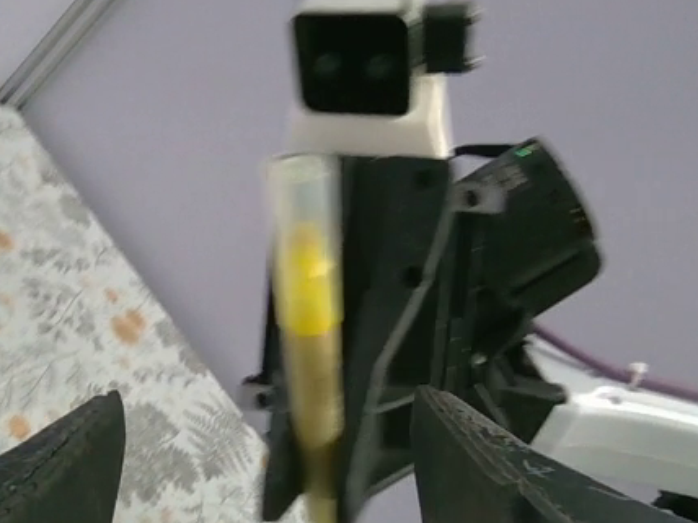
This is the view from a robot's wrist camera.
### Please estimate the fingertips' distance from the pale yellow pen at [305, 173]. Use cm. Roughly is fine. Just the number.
5

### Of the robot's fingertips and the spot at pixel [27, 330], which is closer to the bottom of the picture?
the robot's fingertips

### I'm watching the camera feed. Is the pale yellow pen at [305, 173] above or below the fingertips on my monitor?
above

